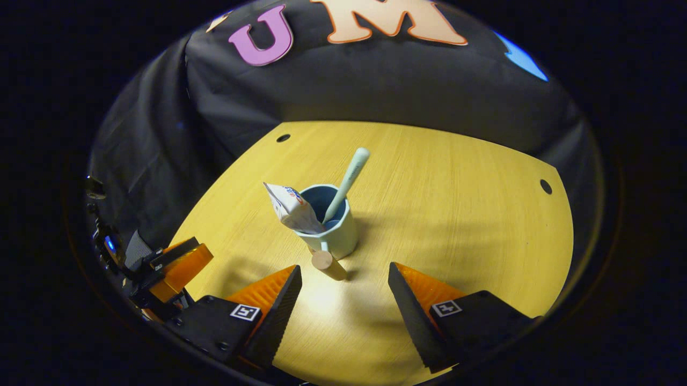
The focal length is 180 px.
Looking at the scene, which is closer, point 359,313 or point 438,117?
point 359,313

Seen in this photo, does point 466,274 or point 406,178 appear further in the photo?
point 406,178

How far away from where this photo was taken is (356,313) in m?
0.22

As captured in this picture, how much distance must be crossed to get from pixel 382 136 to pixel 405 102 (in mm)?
141

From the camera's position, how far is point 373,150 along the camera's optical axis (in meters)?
0.45

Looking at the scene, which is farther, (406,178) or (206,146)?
(206,146)

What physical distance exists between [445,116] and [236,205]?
666mm

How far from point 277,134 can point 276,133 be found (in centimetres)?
1.0

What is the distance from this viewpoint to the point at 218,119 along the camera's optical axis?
52.1cm

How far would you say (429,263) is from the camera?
24.4 cm

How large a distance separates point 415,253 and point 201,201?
2.205ft

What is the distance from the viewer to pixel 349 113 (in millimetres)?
502

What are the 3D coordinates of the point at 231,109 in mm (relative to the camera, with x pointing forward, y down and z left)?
(493, -405, 450)

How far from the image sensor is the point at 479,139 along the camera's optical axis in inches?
15.67

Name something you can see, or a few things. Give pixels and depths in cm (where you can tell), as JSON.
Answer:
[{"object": "yellow wood-grain desktop", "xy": [461, 215], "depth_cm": 28.2}, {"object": "light tan wooden peg handle", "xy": [329, 264]}, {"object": "white crimped toothpaste tube", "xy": [290, 210]}, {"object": "round ceramic cup", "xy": [337, 235]}, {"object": "slim plastic toothbrush", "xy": [345, 182]}]

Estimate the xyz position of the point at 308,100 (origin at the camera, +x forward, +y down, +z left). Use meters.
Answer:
(0.496, -0.380, 0.119)

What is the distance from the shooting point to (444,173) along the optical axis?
1.181 feet

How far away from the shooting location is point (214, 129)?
56.6 cm
